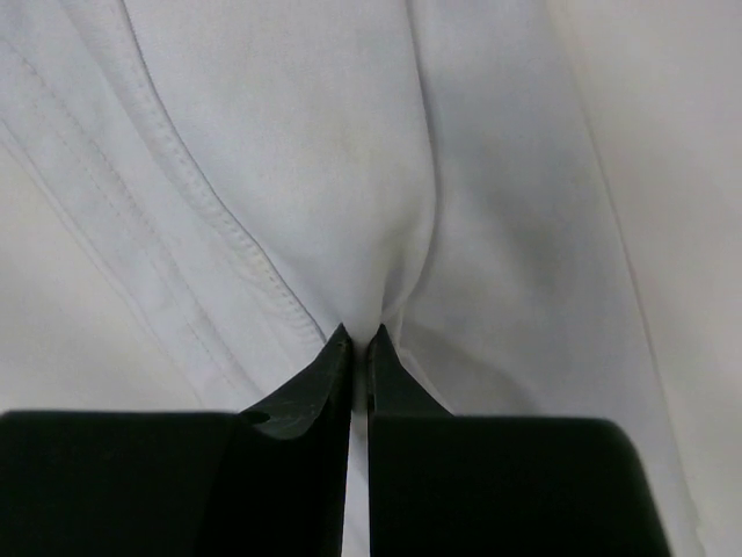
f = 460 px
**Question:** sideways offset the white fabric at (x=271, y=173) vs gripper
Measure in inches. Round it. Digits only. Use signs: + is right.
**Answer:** -1

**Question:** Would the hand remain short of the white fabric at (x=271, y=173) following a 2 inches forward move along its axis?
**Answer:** nope

